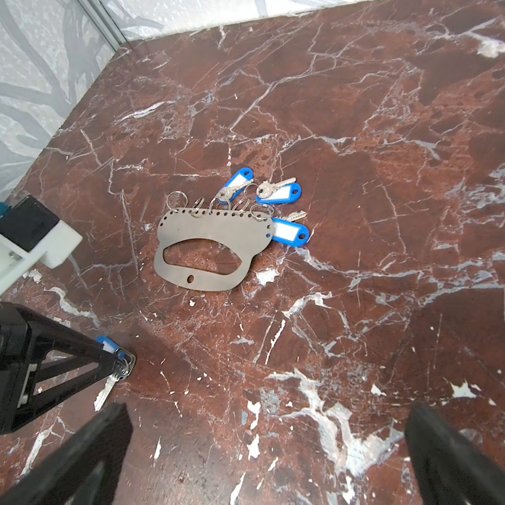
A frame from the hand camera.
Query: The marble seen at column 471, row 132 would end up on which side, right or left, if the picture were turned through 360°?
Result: right
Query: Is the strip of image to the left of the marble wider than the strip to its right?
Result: yes
